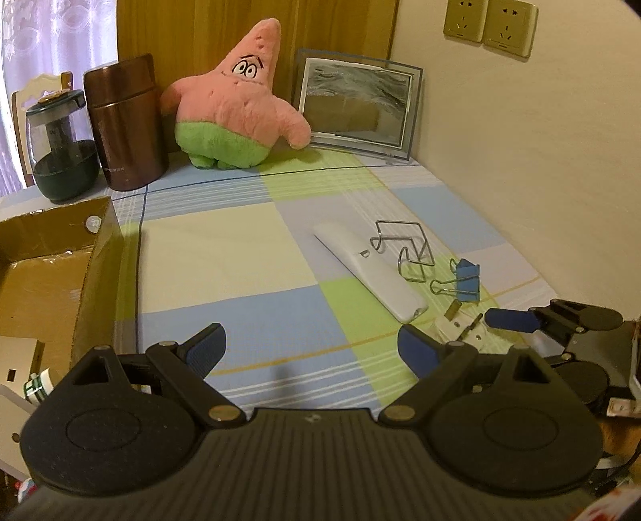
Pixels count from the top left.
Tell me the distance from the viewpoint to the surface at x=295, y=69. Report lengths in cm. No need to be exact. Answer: 45 cm
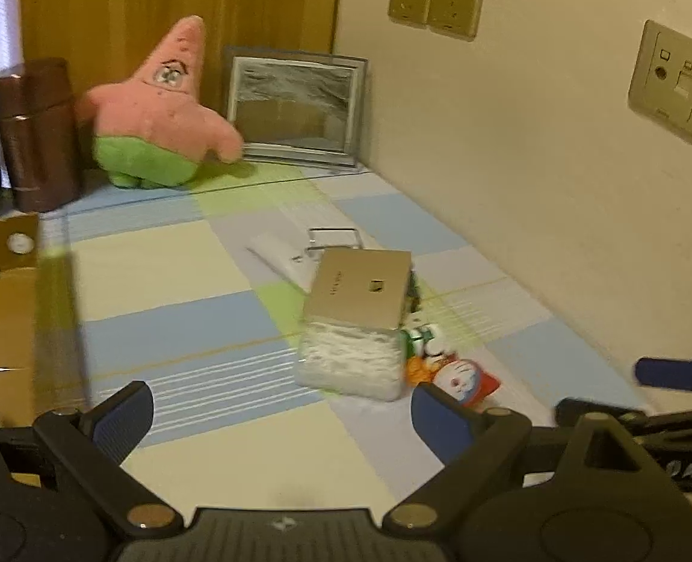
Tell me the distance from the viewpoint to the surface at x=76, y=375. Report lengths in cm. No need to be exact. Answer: 31 cm
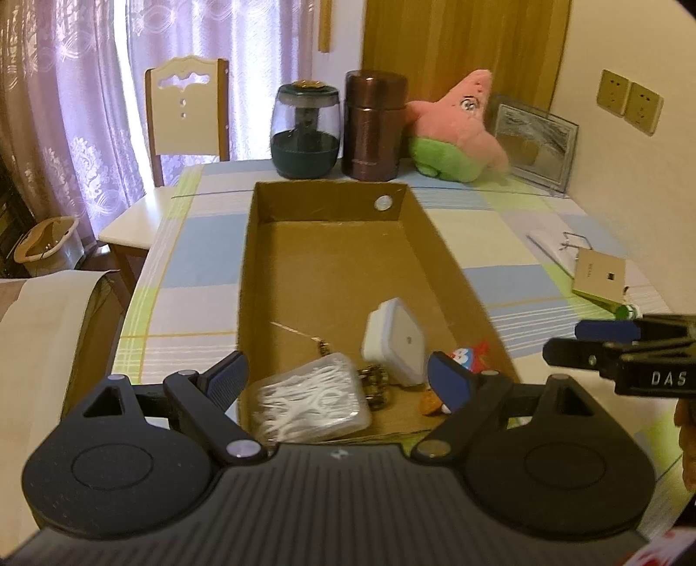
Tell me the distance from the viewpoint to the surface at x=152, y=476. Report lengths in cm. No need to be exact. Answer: 5 cm
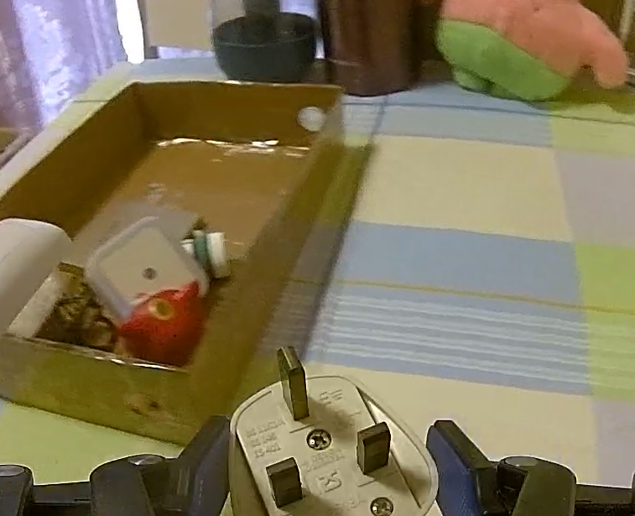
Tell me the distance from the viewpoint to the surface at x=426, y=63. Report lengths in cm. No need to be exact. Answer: 72 cm
